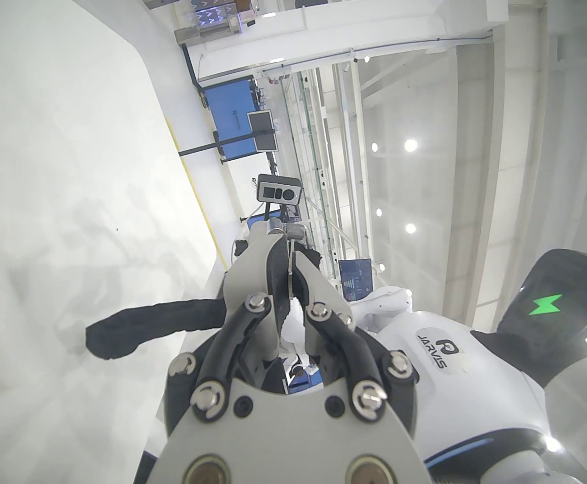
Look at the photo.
Is the point at [226, 152] or the point at [101, 106] the nearer one? The point at [101, 106]
Say which is more distant from the camera: the point at [284, 259] or the point at [503, 238]. The point at [503, 238]
At what distance from the camera does the point at [311, 178] appear? About 5.64 m
Distance of the point at [195, 89] from the lens? About 3.89 m
Give the depth of the point at [456, 90] relative to the camera. About 3.23 m
